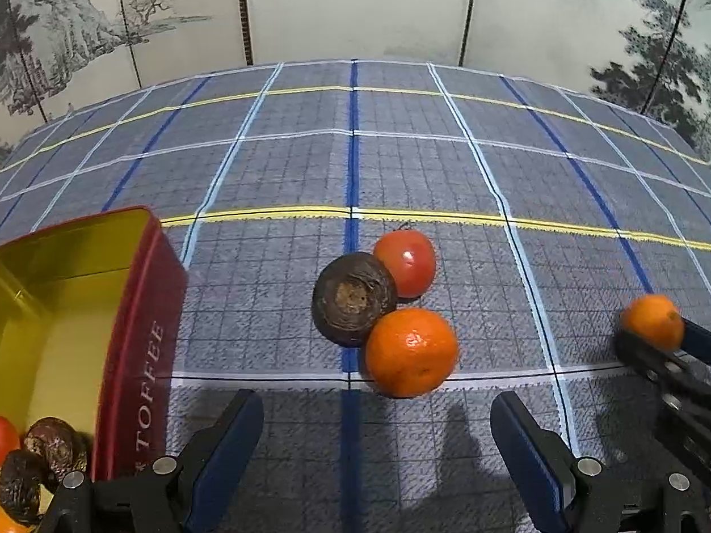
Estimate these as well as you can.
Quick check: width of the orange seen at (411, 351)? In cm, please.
3.7 cm
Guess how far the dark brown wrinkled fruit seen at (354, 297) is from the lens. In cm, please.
15.0 cm
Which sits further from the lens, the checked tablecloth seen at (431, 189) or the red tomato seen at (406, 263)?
The checked tablecloth
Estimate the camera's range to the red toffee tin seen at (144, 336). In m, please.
0.126 m
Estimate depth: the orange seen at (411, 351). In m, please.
0.128 m
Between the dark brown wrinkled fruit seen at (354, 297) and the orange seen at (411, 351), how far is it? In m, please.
0.037 m
